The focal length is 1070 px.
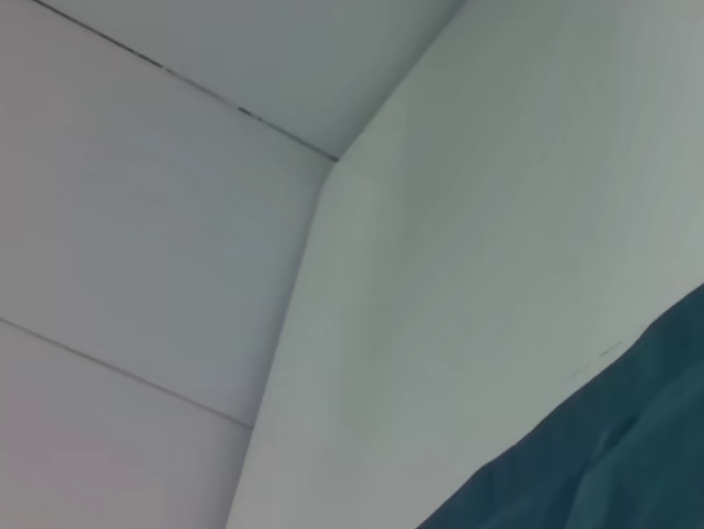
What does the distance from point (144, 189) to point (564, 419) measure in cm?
72.5

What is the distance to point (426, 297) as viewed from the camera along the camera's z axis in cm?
80.3

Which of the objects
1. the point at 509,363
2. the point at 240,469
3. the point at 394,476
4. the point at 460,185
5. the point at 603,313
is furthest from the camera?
the point at 240,469

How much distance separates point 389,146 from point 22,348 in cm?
40.7

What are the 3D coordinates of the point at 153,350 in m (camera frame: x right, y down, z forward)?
(-0.197, 0.085, 1.087)

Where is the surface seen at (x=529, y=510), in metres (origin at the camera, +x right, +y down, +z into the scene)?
(0.087, 0.120, 0.530)

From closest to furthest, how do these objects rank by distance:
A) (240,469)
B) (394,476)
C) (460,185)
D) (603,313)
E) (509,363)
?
(603,313), (509,363), (394,476), (460,185), (240,469)

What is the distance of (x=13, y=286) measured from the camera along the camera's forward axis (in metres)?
1.051

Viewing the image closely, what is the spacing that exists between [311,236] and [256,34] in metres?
0.233

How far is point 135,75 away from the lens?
121.4 cm

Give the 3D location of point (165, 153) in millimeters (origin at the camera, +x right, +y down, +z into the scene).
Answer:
(-205, -122, 1192)

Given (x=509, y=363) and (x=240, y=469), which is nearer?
(x=509, y=363)

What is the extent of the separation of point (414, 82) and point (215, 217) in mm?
263

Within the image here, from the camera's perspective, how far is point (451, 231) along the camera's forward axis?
2.687ft

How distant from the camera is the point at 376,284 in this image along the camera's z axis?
93.0 centimetres

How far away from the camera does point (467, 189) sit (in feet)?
2.721

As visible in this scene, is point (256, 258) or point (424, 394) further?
point (256, 258)

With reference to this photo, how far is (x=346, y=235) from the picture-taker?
1099mm

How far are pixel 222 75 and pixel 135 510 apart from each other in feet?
1.615

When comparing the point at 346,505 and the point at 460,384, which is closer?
the point at 460,384

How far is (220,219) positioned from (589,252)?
0.660m

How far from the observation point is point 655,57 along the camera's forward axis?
626 mm

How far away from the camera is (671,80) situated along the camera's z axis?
1.955 feet
